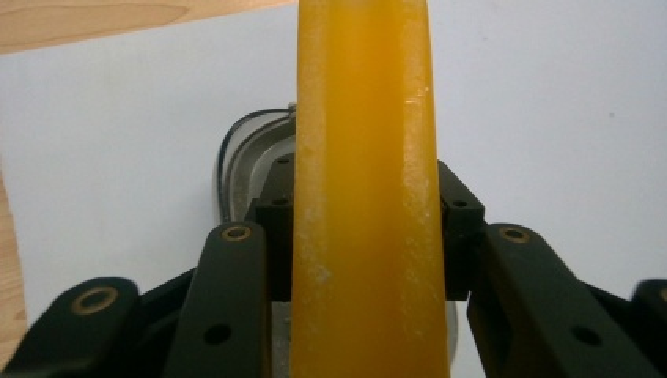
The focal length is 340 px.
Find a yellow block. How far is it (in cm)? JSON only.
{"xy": [368, 325], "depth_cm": 6.9}
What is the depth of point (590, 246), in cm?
20.6
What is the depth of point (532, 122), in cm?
22.1
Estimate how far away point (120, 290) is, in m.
0.060
